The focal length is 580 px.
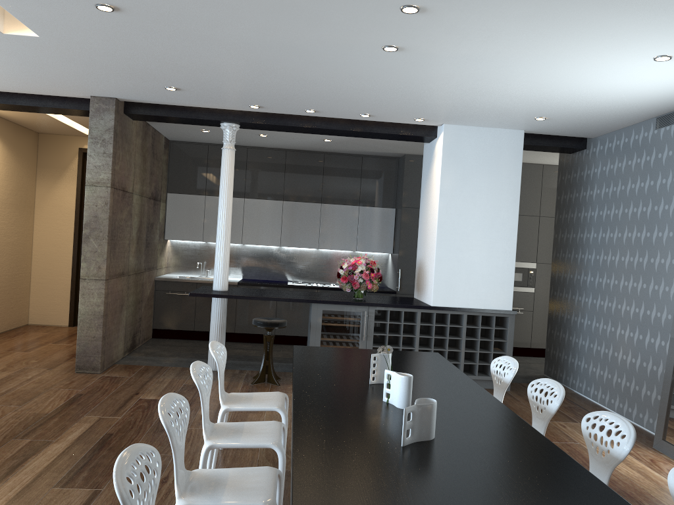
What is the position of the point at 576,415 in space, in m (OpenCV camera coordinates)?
(2.41, 1.64, 5.87)

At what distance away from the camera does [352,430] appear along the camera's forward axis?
2.68 m

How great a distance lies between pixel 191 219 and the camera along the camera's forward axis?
902cm

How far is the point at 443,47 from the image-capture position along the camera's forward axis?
408 cm

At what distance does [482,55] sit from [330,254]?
5673 millimetres

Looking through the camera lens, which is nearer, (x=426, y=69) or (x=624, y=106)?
(x=426, y=69)

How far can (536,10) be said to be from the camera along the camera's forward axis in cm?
336

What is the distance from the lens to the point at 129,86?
18.9ft

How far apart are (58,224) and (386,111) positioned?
581cm

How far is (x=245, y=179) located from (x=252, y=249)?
1.15 m

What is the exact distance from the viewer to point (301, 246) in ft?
30.0

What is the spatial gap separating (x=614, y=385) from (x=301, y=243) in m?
4.86

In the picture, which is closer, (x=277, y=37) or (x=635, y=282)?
(x=277, y=37)

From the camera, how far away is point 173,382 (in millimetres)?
6178

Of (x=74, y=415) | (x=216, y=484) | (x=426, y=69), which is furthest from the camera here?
(x=74, y=415)

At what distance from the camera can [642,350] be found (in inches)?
222

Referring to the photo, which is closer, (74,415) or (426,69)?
(426,69)

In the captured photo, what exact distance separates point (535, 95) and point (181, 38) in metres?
3.02

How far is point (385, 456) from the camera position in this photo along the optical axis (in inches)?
93.4

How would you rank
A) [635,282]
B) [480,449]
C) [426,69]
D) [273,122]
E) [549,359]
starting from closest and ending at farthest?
[480,449] → [426,69] → [635,282] → [273,122] → [549,359]

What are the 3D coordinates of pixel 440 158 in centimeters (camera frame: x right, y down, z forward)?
(117, -106, 661)

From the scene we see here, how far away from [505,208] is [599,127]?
1.29m

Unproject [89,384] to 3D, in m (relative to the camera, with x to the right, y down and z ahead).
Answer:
(-2.50, 1.33, 5.89)
